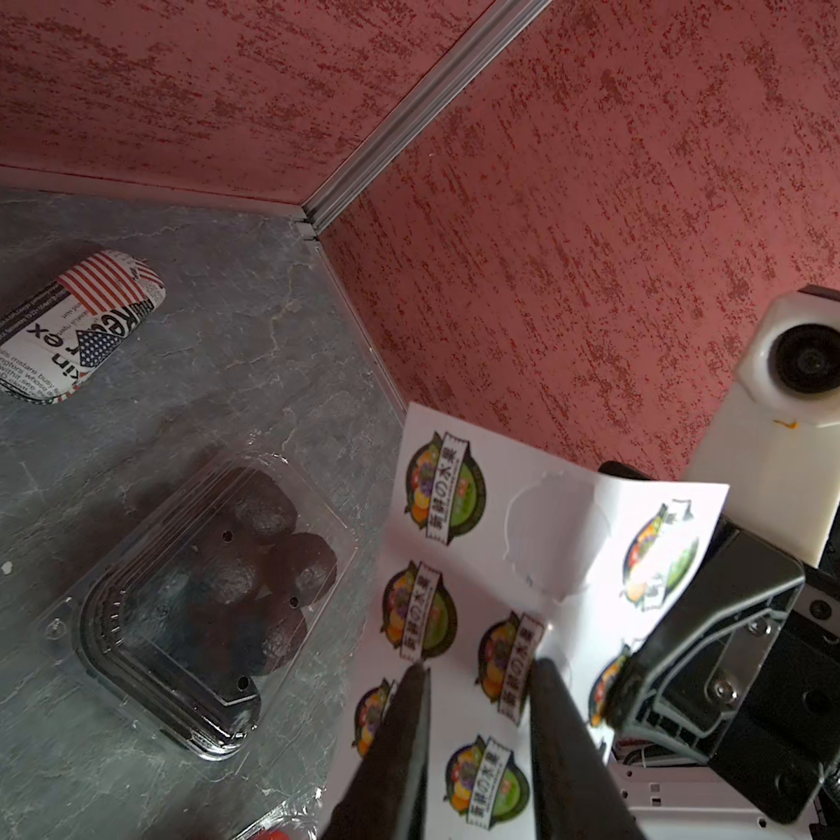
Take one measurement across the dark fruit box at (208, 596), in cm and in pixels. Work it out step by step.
Actual span ~ 14.6 cm
Opposite edges: (140, 525), (286, 679)
Apparent span = sqrt((286 - 140)**2 + (679 - 525)**2) = 212 px
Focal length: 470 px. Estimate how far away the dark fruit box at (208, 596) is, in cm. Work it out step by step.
Depth = focal length * actual span / apparent span = 470 * 14.6 / 212 = 32.4 cm
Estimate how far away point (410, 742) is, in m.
0.073
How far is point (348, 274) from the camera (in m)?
0.801
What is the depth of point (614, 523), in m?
0.082
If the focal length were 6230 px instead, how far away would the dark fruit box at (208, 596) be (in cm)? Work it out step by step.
Depth = focal length * actual span / apparent span = 6230 * 14.6 / 212 = 429.0 cm
